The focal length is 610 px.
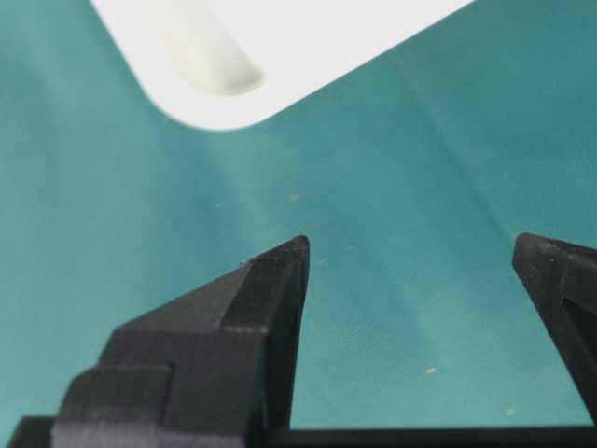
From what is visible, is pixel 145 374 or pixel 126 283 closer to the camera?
pixel 145 374

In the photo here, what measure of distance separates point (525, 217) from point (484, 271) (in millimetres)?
27

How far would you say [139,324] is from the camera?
0.093 meters

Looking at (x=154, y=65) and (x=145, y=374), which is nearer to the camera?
(x=145, y=374)

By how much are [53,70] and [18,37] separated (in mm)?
22

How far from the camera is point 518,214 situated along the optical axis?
0.788ft

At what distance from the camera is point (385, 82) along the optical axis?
0.250 m

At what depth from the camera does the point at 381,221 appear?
0.797 ft

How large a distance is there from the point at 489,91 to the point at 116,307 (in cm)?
17.5

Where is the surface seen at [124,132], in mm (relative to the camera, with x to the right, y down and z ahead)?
(-71, -42, 254)

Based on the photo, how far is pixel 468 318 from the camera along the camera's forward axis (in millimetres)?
236

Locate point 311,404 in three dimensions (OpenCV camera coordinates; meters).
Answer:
(0.006, 0.067, 0.235)

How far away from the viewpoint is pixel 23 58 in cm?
26.0

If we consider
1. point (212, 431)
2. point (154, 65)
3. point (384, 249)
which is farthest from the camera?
point (384, 249)

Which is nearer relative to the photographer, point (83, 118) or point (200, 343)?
point (200, 343)

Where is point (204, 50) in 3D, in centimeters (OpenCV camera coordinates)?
(-3.7, -7.5, 25.0)

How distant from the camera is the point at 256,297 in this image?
0.349ft

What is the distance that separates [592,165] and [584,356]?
0.435 ft

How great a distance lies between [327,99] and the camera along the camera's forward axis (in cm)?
25.1

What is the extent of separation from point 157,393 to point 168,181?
0.181 meters

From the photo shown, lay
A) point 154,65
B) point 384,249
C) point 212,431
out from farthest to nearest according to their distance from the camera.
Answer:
point 384,249 → point 154,65 → point 212,431

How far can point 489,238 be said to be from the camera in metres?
0.240
